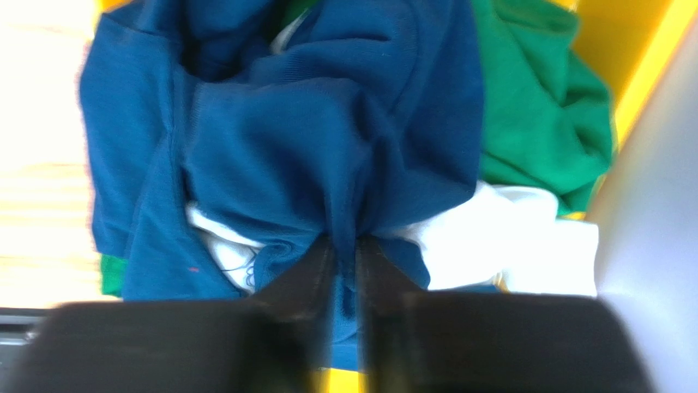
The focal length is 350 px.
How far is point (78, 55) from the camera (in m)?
0.21
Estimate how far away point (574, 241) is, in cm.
16.5
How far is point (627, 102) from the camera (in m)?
0.15
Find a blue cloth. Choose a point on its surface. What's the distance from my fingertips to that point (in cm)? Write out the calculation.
Where the fingertips would meet: pixel (343, 236), depth ≈ 14.9 cm
Blue cloth: pixel (316, 138), depth ≈ 11.4 cm
Forward = object depth - fingertip depth = 11.4 - 14.9 = -3.5 cm
Right of the fingertips ≈ -0.8 cm
Down from the fingertips ≈ -3.6 cm
Distance = √(forward² + right² + down²) = √((-3.5)² + (-0.8)² + (-3.6)²) = 5.1 cm
